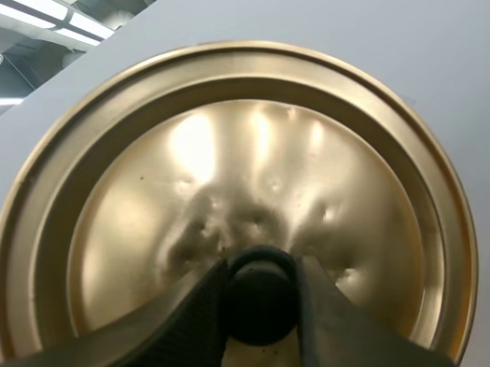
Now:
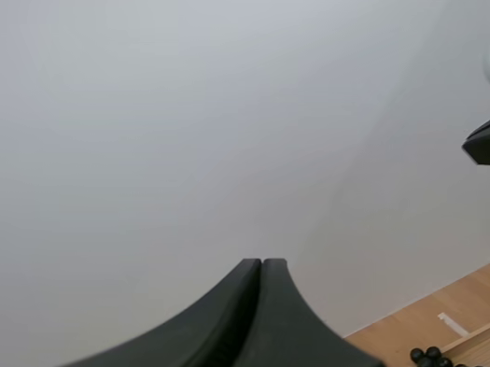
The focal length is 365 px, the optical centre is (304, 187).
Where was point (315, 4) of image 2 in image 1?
[452, 69]
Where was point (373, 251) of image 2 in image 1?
out of view
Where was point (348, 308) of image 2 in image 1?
out of view
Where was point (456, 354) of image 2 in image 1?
out of view
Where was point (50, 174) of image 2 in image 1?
hidden
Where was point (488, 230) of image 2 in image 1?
out of view
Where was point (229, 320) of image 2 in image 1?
on the gripper
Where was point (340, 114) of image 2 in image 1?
out of view
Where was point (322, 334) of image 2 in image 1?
on the gripper
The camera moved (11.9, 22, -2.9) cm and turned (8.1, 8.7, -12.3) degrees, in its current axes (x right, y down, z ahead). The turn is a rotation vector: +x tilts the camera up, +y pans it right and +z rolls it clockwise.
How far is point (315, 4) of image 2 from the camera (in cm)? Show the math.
Same point in image 1: (452, 69)
Lens distortion: small
Without the rotation = (452, 69) rotated by (-8.1, -8.7, 12.3) degrees = (402, 153)
Shift in y = 153 - 4 = 149 px
Pixels from centre = 153 - 187 = -34 px
Depth = (focal length * move down - pixels from centre * move ahead) / shift = (365 * 22 - (-34) * (-2.9)) / 149 = (8030 - 98.6) / 149 = 7931.4 / 149 = 53.2 cm
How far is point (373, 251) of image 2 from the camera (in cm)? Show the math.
Same point in image 1: out of view, so can't triangulate
Estimated depth ≈ 62.2 cm
